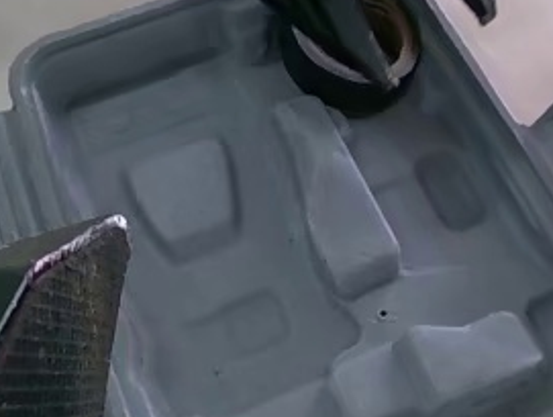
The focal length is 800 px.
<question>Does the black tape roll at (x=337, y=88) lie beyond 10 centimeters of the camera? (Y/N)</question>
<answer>Y</answer>
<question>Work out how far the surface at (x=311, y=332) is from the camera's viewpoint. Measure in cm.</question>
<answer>about 20.3 centimeters</answer>
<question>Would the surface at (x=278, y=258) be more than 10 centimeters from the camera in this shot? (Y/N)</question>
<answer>Y</answer>
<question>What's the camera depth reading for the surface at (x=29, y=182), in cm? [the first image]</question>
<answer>about 21.2 centimeters</answer>
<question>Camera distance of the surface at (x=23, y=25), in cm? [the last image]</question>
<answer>about 25.6 centimeters</answer>
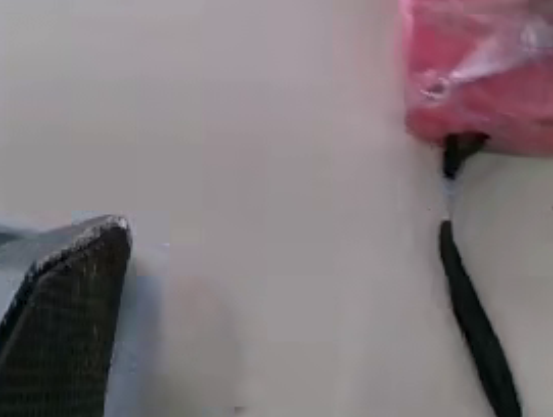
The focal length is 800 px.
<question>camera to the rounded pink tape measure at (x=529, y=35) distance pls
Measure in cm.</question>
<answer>about 18.9 centimeters</answer>
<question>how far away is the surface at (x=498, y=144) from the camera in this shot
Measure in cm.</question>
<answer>about 18.8 centimeters</answer>
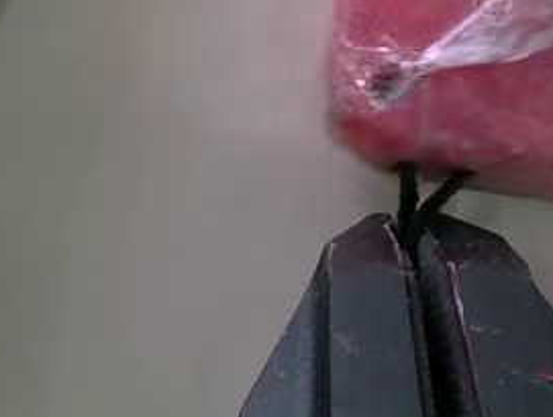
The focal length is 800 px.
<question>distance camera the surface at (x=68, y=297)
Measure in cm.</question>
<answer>about 9.9 centimeters</answer>
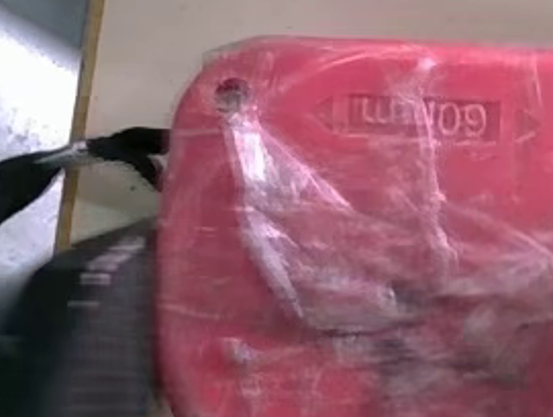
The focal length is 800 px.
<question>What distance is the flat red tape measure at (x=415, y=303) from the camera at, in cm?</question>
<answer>about 8.7 centimeters</answer>
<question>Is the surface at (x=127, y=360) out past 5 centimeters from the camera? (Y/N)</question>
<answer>Y</answer>
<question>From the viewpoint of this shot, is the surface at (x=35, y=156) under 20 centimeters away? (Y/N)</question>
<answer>Y</answer>
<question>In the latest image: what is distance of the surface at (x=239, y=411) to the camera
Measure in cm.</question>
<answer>about 8.8 centimeters</answer>
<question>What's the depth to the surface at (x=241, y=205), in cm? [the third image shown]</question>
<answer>about 10.2 centimeters</answer>
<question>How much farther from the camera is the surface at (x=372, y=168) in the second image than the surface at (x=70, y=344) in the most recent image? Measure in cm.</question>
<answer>11.5 centimeters</answer>
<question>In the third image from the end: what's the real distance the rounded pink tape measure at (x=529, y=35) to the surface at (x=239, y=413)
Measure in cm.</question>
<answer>about 11.0 centimeters</answer>
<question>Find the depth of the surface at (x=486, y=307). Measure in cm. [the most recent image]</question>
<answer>about 8.7 centimeters</answer>
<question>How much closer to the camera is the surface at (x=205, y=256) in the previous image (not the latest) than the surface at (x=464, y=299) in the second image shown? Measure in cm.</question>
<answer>7.0 centimeters</answer>
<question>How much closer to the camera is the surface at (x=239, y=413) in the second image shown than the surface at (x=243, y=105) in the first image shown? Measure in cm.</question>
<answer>7.0 centimeters</answer>
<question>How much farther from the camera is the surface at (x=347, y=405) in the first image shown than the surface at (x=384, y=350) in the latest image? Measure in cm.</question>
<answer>10.1 centimeters</answer>
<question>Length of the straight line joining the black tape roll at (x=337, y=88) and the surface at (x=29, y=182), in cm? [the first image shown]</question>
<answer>about 8.5 centimeters</answer>
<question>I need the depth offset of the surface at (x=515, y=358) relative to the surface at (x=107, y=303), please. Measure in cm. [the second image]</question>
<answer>about 6.9 centimeters</answer>
